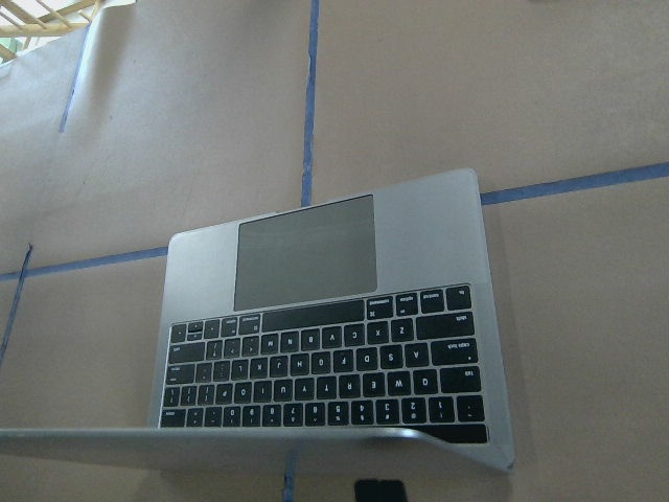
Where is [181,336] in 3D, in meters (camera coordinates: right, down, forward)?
(-0.141, 0.079, 0.442)

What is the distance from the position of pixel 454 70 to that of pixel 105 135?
0.446 m

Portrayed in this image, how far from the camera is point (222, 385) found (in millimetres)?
405

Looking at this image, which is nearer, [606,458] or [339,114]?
[606,458]

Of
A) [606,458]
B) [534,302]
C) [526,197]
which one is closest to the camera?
[606,458]

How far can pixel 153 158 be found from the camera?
1.840 feet

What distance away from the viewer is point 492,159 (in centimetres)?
37.7

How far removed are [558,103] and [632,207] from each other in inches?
3.94

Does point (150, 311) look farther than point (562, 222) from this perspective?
Yes

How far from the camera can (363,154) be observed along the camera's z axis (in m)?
0.433

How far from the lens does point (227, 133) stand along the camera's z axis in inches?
20.46

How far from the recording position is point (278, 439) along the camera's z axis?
0.193 metres

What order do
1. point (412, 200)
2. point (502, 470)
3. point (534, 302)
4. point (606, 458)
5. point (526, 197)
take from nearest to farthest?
point (606, 458) → point (502, 470) → point (534, 302) → point (526, 197) → point (412, 200)

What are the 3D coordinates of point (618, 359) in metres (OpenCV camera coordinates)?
(0.174, 0.068, 0.297)

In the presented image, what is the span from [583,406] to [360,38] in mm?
381

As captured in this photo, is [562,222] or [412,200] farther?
[412,200]

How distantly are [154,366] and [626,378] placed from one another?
386mm

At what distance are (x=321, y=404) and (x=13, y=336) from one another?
0.420 meters

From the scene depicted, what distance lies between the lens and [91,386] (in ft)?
1.582

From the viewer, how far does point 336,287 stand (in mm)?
390

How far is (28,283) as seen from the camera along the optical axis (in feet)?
1.921

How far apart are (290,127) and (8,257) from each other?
16.64 inches

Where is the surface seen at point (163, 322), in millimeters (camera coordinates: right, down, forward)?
(-163, 69, 458)
